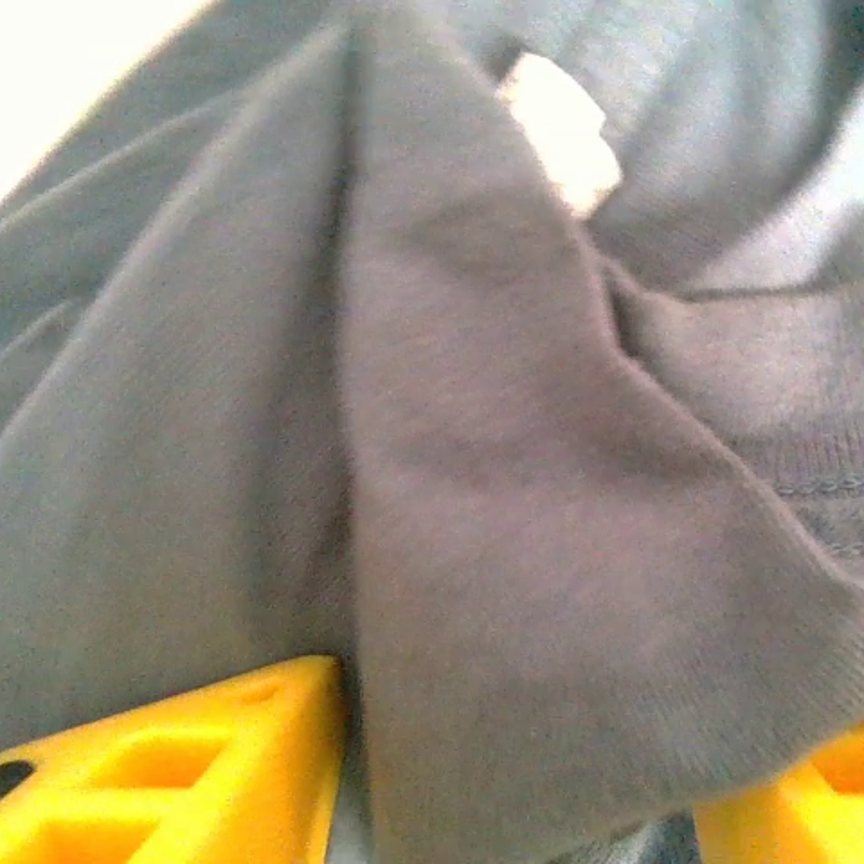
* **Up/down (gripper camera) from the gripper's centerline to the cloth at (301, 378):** Up
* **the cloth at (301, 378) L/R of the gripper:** Left
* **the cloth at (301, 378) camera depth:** 0.090 m
